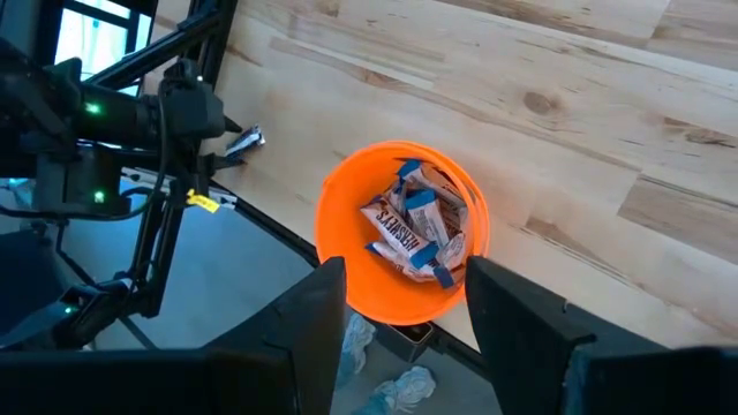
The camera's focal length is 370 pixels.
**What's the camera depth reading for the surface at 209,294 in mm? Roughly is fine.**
roughly 1934mm

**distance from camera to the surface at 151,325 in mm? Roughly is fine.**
roughly 2225mm

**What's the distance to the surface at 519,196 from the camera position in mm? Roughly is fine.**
roughly 364mm

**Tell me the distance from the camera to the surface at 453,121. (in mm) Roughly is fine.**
roughly 393mm

